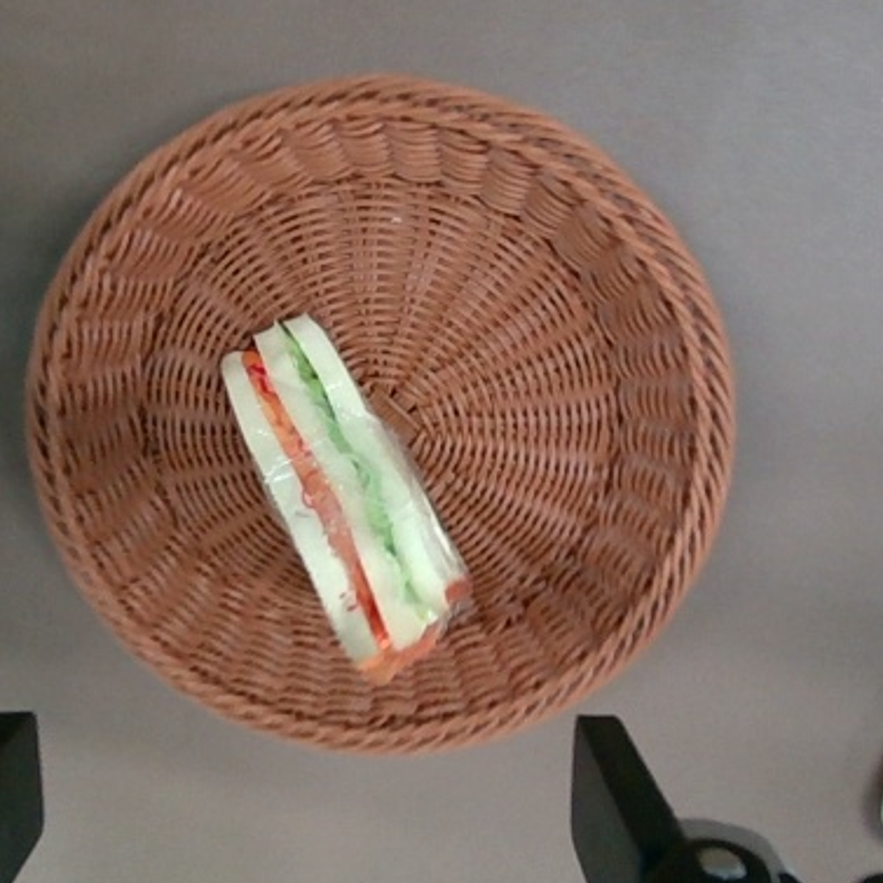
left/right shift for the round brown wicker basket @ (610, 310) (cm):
right by 11.1
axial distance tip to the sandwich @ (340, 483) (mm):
188
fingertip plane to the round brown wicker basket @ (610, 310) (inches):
9.3
